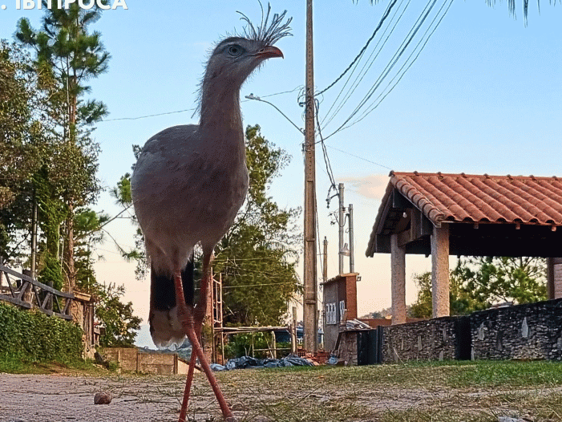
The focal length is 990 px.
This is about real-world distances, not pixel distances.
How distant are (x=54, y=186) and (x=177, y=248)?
22.6 m

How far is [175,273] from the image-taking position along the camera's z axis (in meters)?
4.86

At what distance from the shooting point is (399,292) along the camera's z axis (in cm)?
2092

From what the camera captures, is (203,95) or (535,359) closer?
(203,95)

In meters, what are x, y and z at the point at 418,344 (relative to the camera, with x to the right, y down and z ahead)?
(2.63, 2.56, 19.04)

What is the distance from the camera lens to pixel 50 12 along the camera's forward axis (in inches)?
1245

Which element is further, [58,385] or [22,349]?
[22,349]

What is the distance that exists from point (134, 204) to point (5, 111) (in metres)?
19.7

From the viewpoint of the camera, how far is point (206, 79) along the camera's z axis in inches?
180

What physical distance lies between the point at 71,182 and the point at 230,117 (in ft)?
73.4

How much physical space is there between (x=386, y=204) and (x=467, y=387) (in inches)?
551

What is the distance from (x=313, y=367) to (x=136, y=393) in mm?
11345

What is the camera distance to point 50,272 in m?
28.8

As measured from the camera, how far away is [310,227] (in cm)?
2217

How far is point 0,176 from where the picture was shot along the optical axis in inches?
951

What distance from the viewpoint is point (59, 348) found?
23.3 m

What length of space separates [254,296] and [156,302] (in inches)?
1429

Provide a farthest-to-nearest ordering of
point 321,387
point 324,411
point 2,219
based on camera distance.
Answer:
1. point 2,219
2. point 321,387
3. point 324,411

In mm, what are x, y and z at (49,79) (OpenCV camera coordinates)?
(-6733, -3832, 28674)

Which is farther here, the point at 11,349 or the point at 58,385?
the point at 11,349

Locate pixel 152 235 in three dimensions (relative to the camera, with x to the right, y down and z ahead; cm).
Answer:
(-61, 12, 469)

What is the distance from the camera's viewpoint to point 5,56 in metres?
24.6

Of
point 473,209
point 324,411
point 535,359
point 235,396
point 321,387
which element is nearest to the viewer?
point 324,411
